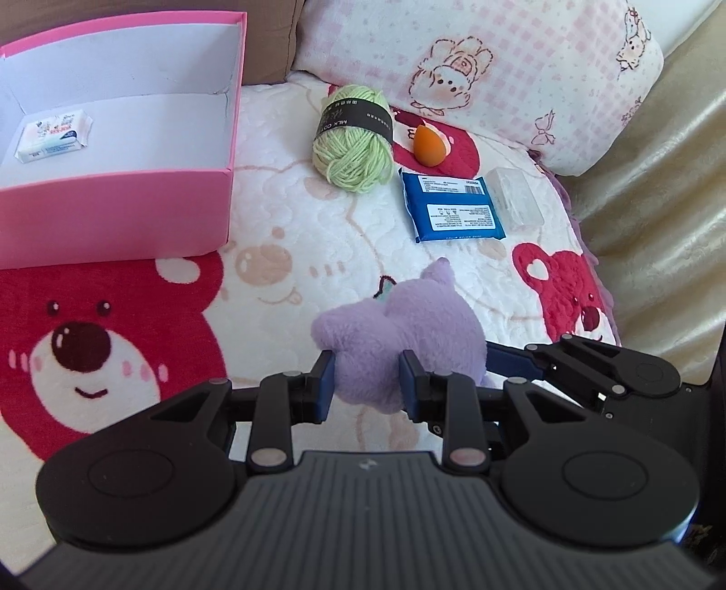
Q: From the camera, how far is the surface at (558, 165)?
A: approx. 0.565 m
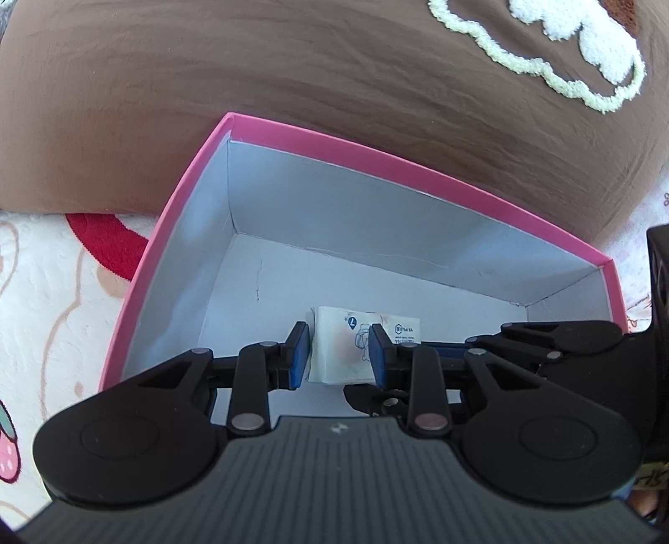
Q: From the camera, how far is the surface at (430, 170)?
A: approx. 0.145 m
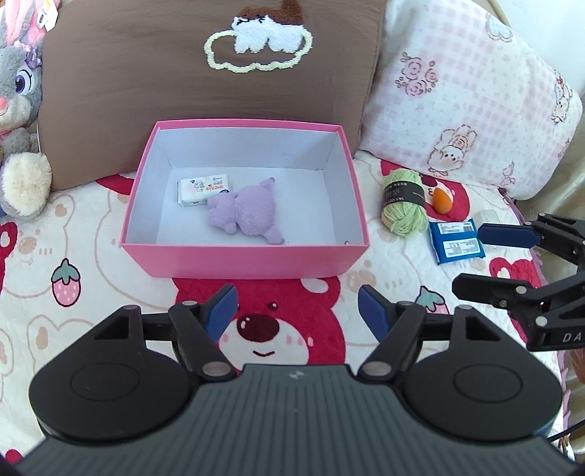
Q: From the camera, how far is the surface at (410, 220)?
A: approx. 0.405 m
